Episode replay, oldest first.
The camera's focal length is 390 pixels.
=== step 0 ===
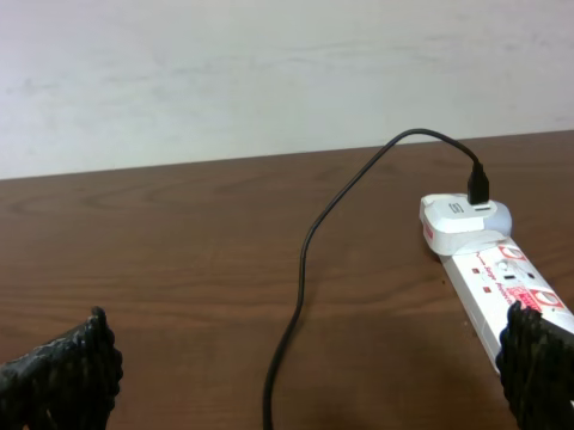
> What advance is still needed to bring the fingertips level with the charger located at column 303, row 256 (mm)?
The forward offset of the charger located at column 303, row 256 from the gripper's fingertips along the approach axis is 262 millimeters.
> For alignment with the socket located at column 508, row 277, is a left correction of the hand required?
no
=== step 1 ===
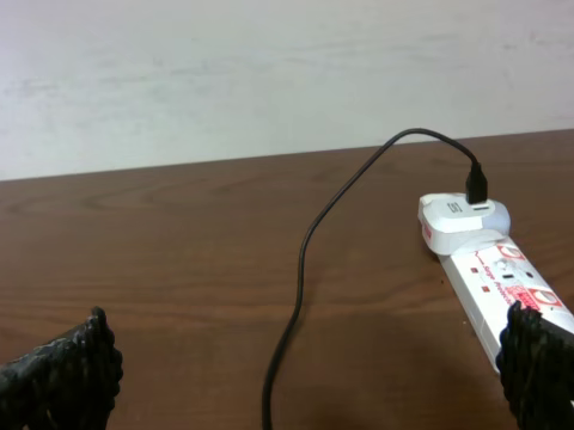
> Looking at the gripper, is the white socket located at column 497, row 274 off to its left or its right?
From the hand's current position, the white socket located at column 497, row 274 is to the right.
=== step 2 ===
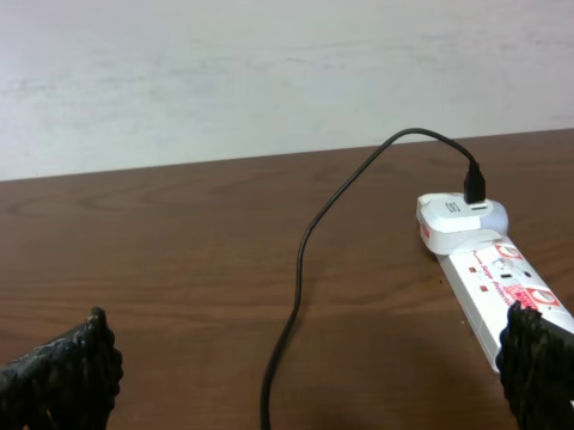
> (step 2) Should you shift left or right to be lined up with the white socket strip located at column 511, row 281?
To bring the tool in line with the white socket strip located at column 511, row 281, nudge it right.
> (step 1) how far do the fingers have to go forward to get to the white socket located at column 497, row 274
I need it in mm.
The forward distance from the fingertips along the gripper's pointing direction to the white socket located at column 497, row 274 is 191 millimeters.
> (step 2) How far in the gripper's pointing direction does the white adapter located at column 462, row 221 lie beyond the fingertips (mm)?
The fingertips would draw even with the white adapter located at column 462, row 221 after a forward move of 225 millimeters.
